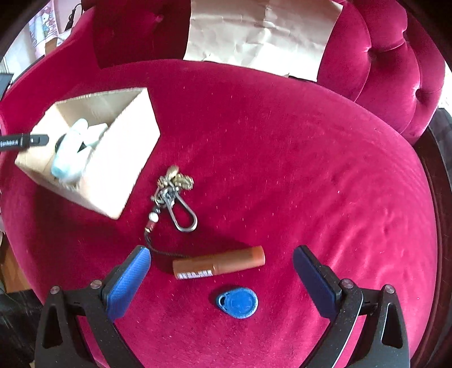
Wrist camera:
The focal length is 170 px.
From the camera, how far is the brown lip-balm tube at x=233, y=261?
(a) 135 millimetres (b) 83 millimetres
(a) 135 millimetres
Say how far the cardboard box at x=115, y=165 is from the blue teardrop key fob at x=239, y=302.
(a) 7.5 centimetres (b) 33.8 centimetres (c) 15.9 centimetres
(c) 15.9 centimetres
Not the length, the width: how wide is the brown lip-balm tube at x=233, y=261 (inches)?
0.7 inches
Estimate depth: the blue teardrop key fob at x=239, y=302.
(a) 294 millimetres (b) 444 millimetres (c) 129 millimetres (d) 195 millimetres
(c) 129 millimetres
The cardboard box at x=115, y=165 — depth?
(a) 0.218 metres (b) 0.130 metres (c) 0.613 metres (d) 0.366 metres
(b) 0.130 metres
